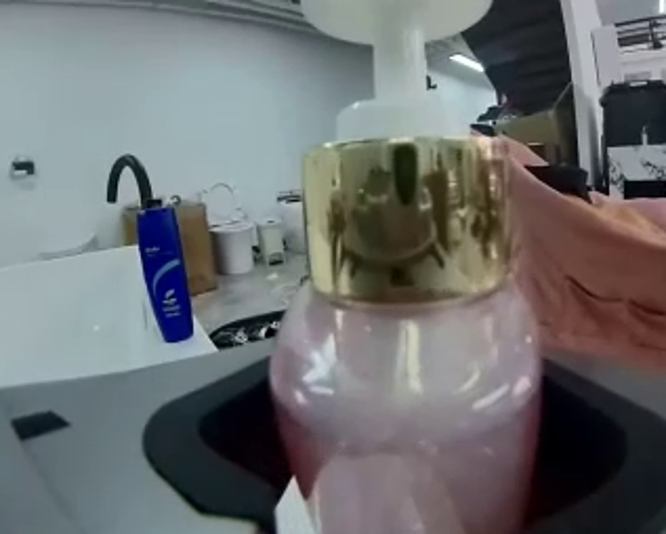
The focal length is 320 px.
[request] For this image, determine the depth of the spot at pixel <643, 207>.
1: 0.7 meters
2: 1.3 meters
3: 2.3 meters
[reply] 1
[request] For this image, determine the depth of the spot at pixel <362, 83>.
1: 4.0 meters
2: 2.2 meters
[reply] 1
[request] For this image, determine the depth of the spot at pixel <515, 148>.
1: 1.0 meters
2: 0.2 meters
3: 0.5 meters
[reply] 1
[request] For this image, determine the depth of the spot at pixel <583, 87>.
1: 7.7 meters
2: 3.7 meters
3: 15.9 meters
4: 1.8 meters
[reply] 4
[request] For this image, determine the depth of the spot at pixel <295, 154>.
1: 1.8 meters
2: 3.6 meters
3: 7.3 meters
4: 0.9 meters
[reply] 2
